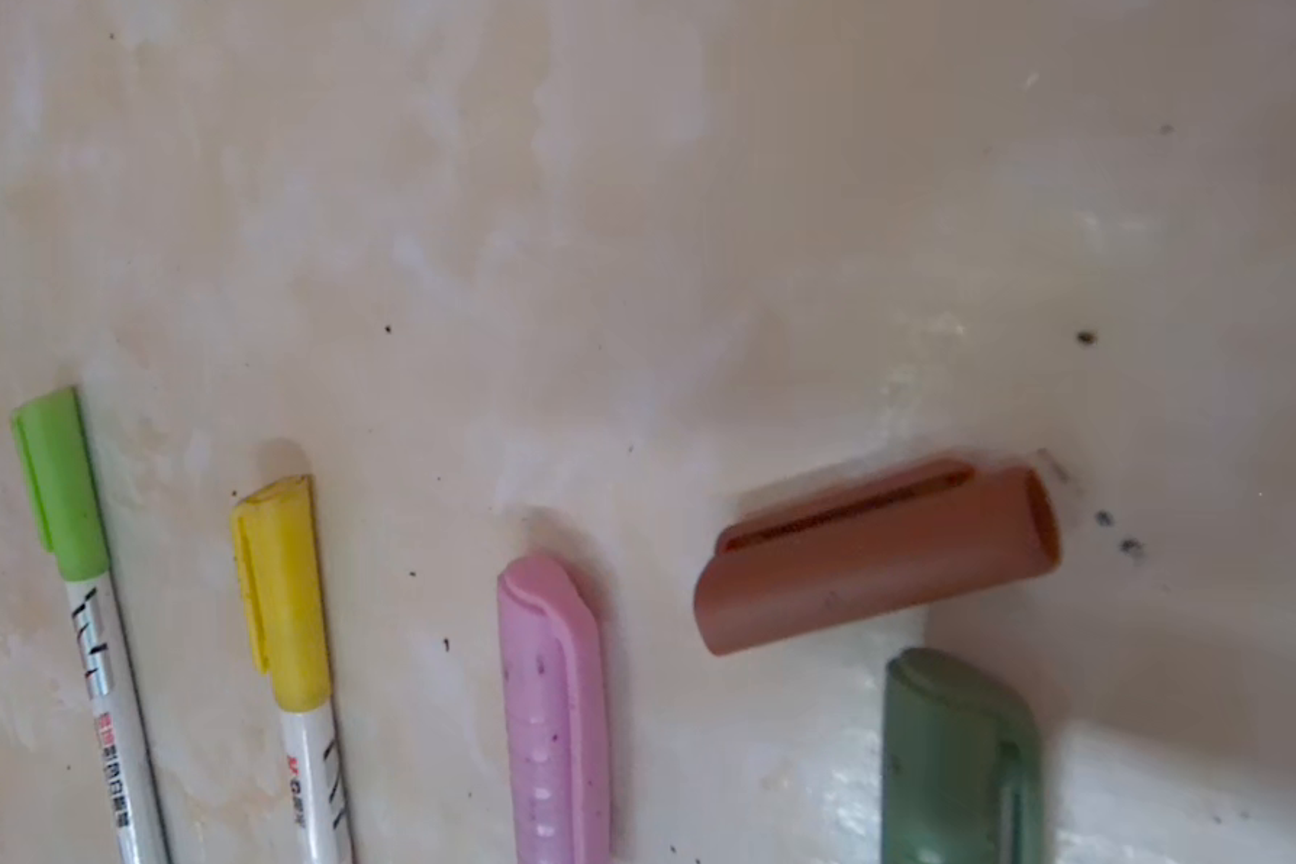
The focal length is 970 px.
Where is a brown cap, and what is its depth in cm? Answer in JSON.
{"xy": [880, 555], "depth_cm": 11.0}
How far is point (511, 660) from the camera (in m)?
0.145
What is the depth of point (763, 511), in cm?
12.7
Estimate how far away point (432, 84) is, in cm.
14.2
